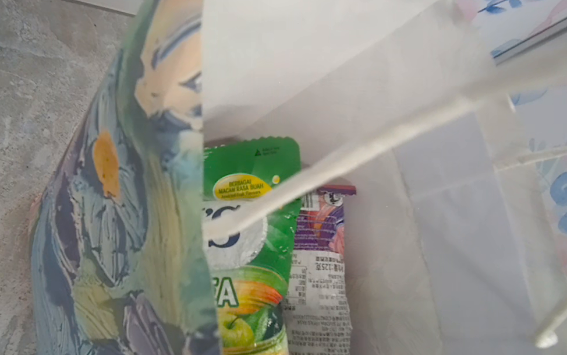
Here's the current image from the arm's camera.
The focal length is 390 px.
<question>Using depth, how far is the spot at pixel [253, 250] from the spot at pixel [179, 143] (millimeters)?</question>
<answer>roughly 115 mm</answer>
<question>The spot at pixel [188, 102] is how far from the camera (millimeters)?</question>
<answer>Roughly 79 mm from the viewpoint.</answer>
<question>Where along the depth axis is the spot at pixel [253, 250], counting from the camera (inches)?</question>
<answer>7.3 in.</answer>
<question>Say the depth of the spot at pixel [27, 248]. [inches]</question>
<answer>10.5 in or so.</answer>
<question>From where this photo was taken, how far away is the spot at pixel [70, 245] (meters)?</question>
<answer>The depth is 0.126 m.</answer>
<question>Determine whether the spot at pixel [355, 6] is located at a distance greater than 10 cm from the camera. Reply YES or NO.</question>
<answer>YES.</answer>
